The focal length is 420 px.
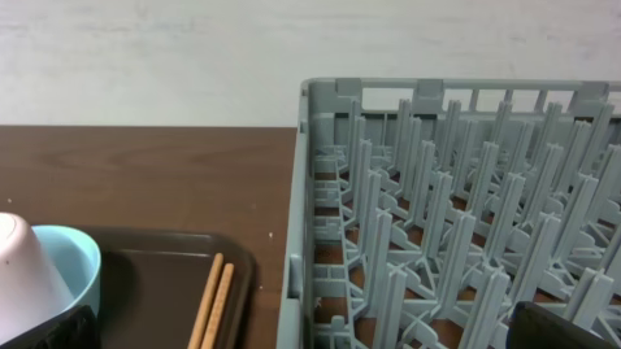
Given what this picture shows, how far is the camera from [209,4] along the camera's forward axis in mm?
534

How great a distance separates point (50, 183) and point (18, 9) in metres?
0.251

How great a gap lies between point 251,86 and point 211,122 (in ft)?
0.270

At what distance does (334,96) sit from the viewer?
1.615ft

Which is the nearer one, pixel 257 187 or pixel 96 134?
pixel 257 187

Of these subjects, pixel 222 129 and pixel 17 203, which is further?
pixel 222 129

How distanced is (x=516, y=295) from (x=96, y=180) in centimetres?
43.8

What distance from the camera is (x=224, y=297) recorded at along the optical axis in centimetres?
31.5

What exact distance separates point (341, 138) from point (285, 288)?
32.2 centimetres

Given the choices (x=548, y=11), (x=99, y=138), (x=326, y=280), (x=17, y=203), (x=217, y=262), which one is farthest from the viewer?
(x=99, y=138)

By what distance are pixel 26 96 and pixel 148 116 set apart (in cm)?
17.8

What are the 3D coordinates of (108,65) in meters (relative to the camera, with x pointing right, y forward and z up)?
(-0.279, 0.572, 0.150)

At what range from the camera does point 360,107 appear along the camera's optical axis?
0.488 metres

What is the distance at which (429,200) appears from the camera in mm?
420

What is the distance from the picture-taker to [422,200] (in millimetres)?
407

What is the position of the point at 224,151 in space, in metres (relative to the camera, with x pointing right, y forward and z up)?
(-0.113, 0.549, 0.030)

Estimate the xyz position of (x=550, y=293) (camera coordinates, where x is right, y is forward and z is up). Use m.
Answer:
(0.180, 0.321, -0.090)

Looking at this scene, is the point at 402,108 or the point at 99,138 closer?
the point at 402,108

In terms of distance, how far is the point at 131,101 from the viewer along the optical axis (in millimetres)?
597

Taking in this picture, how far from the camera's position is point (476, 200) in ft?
1.306

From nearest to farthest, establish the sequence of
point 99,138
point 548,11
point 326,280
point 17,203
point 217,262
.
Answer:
point 326,280 → point 217,262 → point 17,203 → point 548,11 → point 99,138

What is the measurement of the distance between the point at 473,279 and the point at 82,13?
0.555 m

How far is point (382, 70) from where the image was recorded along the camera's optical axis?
22.58 inches
